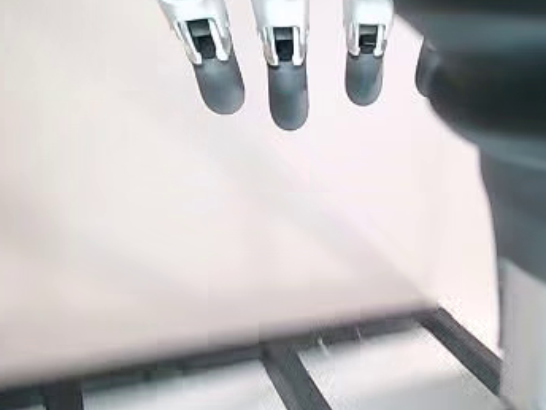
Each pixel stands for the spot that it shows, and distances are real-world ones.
Question: Compute the norm of the vector from the spot at (519, 23) to the spot at (435, 38).
Answer: 1.1 cm.

Question: nearer the camera? the spot at (529, 407) or the spot at (519, 23)
Answer: The spot at (519, 23).

Question: Depth reading at the spot at (543, 18)?
Answer: 4.7 cm.

Question: The spot at (508, 294) to the spot at (529, 407), how far?
Answer: 2.1 cm.

Question: Between the spot at (454, 94) and the spot at (502, 167), what's the distance?
Answer: 1.2 cm.

Question: The spot at (454, 94) — depth?
Answer: 6.1 cm.

Question: Estimate depth: the spot at (508, 294).
Answer: 6.7 cm.

